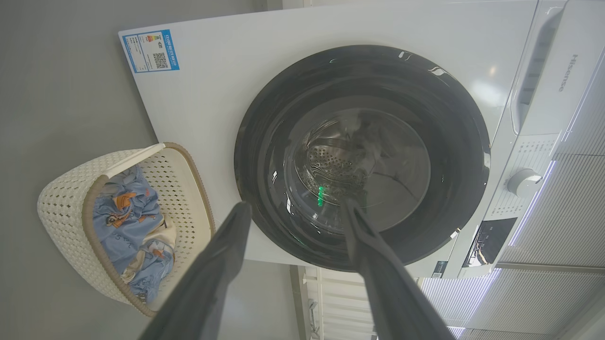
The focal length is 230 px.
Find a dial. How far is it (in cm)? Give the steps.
Position in the image: (522, 181)
Edges: (516, 195), (532, 170)
Size in pixels = sqrt((532 - 516)^2 + (195 - 170)^2) = 30 px
True size ≈ 5.4 cm
Distance from the camera = focal length * true size / size in pixels = 230 * 5.4 / 30 = 41.4 cm
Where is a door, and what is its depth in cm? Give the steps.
Position in the image: (264, 108)
Edges: (235, 174), (488, 140)
Size in pixels = sqrt((488 - 235)^2 + (174 - 140)^2) = 255 px
True size ≈ 46.4 cm
Distance from the camera = focal length * true size / size in pixels = 230 * 46.4 / 255 = 41.9 cm
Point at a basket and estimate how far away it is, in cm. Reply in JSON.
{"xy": [61, 199], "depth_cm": 30.4}
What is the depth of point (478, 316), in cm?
215.0
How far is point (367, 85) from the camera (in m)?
0.38
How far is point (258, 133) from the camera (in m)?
0.44
